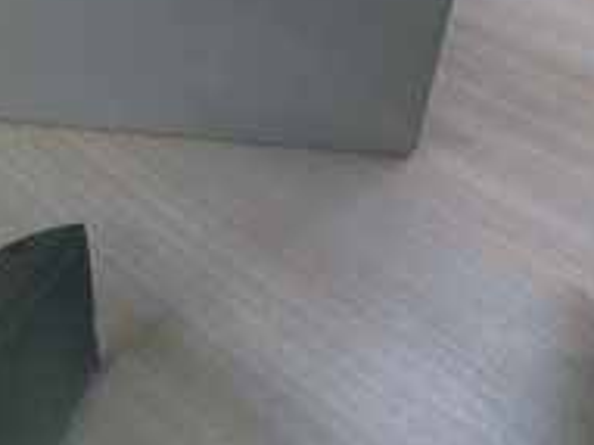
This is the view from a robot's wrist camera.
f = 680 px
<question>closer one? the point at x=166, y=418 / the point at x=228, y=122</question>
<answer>the point at x=166, y=418</answer>
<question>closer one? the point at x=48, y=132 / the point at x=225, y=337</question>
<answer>the point at x=225, y=337</answer>
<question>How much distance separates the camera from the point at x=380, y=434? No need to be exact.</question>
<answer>approx. 102 millimeters</answer>
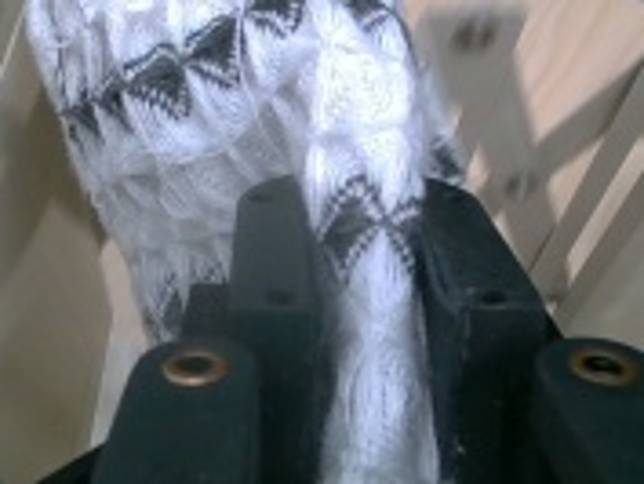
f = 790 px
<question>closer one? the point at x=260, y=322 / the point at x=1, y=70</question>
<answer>the point at x=260, y=322</answer>
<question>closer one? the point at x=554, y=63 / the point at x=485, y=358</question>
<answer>the point at x=485, y=358</answer>
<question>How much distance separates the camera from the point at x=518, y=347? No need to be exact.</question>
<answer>approx. 79 millimeters</answer>
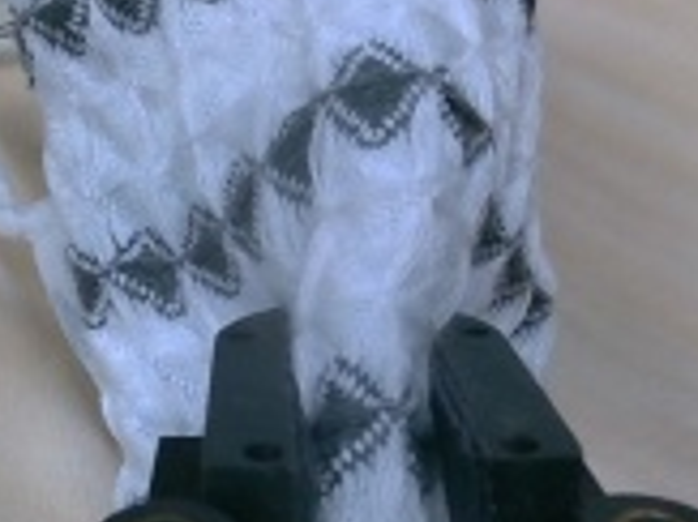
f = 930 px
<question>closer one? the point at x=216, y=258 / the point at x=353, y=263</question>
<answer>the point at x=353, y=263</answer>
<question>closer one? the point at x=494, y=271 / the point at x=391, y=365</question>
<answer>the point at x=391, y=365</answer>
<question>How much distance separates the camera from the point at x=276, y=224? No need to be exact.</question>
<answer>approx. 106 millimeters</answer>
